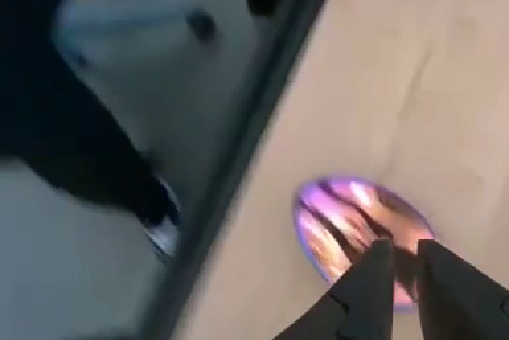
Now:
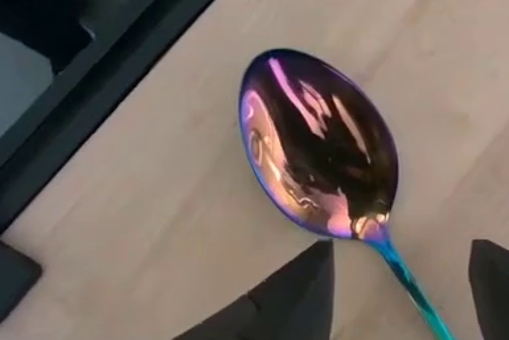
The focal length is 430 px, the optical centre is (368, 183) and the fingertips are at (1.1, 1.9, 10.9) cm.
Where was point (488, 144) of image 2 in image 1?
[503, 188]
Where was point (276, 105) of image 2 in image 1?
[324, 223]
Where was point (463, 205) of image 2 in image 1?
[500, 246]
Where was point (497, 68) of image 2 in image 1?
[486, 124]
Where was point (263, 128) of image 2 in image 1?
[319, 243]
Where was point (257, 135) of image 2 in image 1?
[316, 250]
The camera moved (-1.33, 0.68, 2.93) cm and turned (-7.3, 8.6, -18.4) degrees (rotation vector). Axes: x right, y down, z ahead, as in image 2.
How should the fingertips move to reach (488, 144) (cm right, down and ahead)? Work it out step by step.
Match in image 1: (503, 188)
Lens distortion: small
With the camera's turn undone = (503, 188) rotated by (7.3, -8.6, 18.4) degrees = (436, 166)
Shift in x = 436 − 488 = -52 px
Pixels from centre = 436 − 368 = 68 px
Depth = (focal length × move right − pixels from centre × move ahead) / shift = (430 × (-1.33) − 68 × 2.93) / (-52) = (-571.9 − 199.24) / (-52) = -771.14 / (-52) = 14.8 cm
Right of the camera = (x − centre x) × depth / focal length = (488 − 368) × 14.8 / 430 = 4.1 cm
Down from the camera = (y − centre y) × depth / focal length = (144 − 183) × 14.8 / 430 = -1.3 cm
Offset = (right, down, depth) − fingertips = (4.1, -1.3, 14.8) − (1.1, 1.9, 10.9) = (3.0, -3.2, 3.9) cm
Would the fingertips close on that exact spot? no
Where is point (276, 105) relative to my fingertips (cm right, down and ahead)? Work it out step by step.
Match in image 1: (324, 223)
Lens distortion: small
With the camera's turn undone = (324, 223) rotated by (7.3, -8.6, 18.4) degrees = (256, 142)
Shift in y = 142 − 105 = 37 px
Pixels from centre = 142 − 183 = -41 px
Depth = (focal length × move down − pixels from centre × move ahead) / shift = (430 × 0.68 − (-41) × 2.93) / 37 = (292.4 − (-120.13)) / 37 = 412.53 / 37 = 11.1 cm
Right of the camera = (x − centre x) × depth / focal length = (276 − 368) × 11.1 / 430 = -2.4 cm
Down from the camera = (y − centre y) × depth / focal length = (105 − 183) × 11.1 / 430 = -2.0 cm
Offset = (right, down, depth) − fingertips = (-2.4, -2.0, 11.1) − (1.1, 1.9, 10.9) = (-3.5, -3.9, 0.2) cm
Would the fingertips close on that exact spot? no
